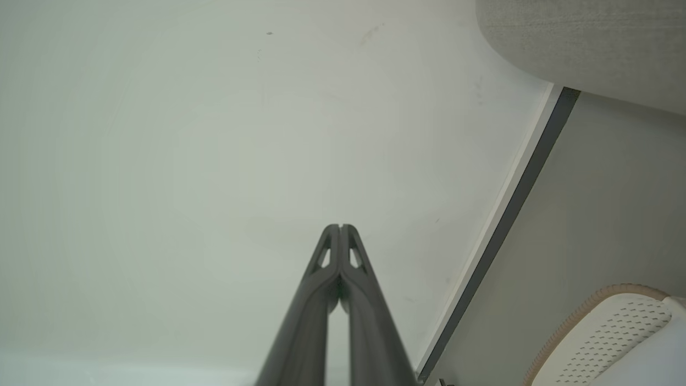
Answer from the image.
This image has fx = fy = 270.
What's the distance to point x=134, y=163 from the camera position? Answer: Around 54.3 cm.
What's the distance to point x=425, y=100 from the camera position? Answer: Around 51.8 cm.
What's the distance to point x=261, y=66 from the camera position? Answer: Around 47.7 cm.
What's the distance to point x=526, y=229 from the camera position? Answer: Around 61.6 cm.
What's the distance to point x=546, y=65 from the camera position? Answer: Around 27.3 cm.
